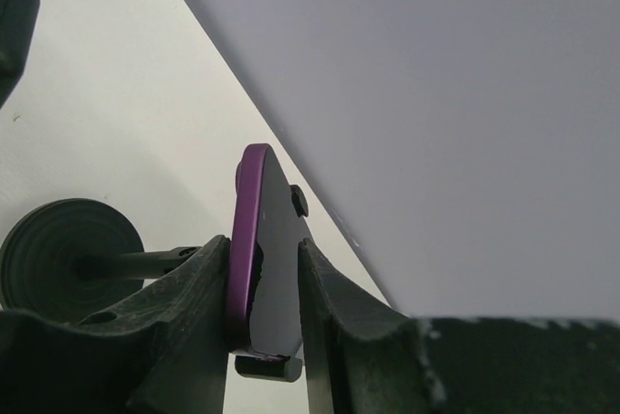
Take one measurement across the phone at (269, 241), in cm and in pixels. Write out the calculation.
True size ≈ 7.1 cm
Endpoints: (260, 359), (277, 159)
Apparent size = sqrt((277 - 260)^2 + (359 - 159)^2) = 201 px
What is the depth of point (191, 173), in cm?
43.0
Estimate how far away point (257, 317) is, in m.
0.120
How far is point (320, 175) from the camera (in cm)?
61.2
